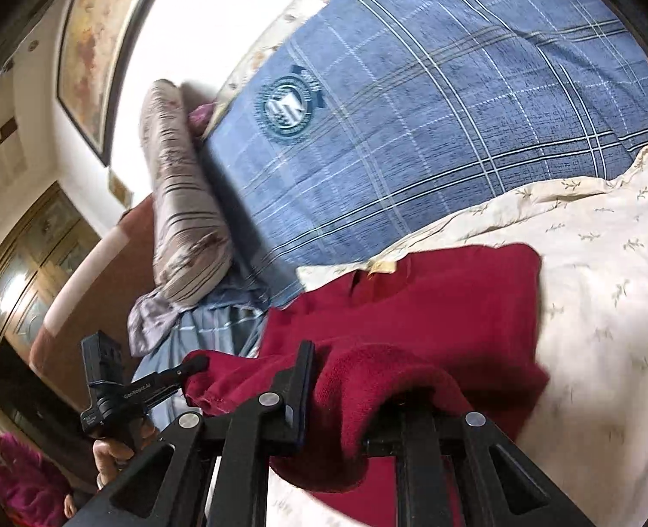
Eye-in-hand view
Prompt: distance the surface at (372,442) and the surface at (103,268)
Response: ~91.9 centimeters

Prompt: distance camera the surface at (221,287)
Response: ~64.5 centimeters

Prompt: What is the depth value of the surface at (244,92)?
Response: ~43.7 centimeters

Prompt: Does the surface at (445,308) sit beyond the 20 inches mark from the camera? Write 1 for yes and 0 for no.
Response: 0

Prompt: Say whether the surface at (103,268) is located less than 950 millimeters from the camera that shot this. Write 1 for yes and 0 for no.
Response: 1

